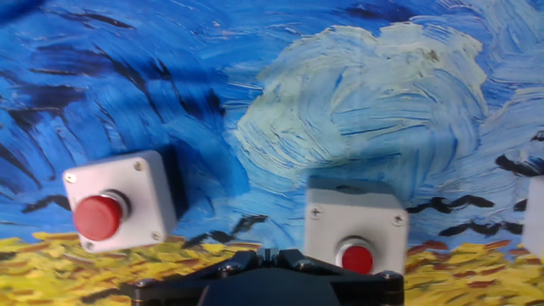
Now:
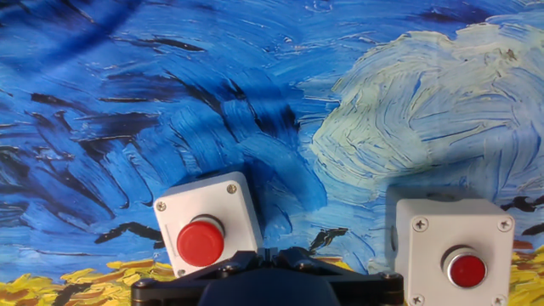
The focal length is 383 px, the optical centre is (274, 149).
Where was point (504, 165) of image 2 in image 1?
[422, 164]
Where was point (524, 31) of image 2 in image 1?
[446, 33]
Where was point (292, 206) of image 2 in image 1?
[216, 190]
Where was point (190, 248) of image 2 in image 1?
[85, 221]
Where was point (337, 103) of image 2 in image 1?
[260, 91]
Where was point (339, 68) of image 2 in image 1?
[265, 57]
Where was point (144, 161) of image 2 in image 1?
[70, 134]
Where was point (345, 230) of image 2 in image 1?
[265, 218]
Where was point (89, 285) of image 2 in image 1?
[15, 254]
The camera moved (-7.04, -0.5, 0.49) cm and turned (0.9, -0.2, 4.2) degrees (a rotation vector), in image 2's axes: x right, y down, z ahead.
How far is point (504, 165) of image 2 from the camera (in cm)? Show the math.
Match in image 1: (422, 164)
Lens distortion: small
With the camera's turn undone = (422, 164) rotated by (-0.9, 0.2, -4.2) degrees = (425, 159)
Parallax in x = 425 - 504 = -79 px
Pixels from centre = 425 - 274 = 151 px
Depth = (focal length * move right - pixels from centre * move ahead) / parallax = (383 * (-7.04) - 151 * 0.49) / (-79) = (-2696.32 - 73.99) / (-79) = -2770.31 / (-79) = 35.1 cm
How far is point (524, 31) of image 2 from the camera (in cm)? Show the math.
Match in image 1: (446, 33)
Lens distortion: small
With the camera's turn undone = (446, 33) rotated by (-0.9, 0.2, -4.2) degrees = (438, 27)
Parallax in x = 438 - 524 = -86 px
Pixels from centre = 438 - 274 = 164 px
Depth = (focal length * move right - pixels from centre * move ahead) / parallax = (383 * (-7.04) - 164 * 0.49) / (-86) = (-2696.32 - 80.36) / (-86) = -2776.68 / (-86) = 32.3 cm
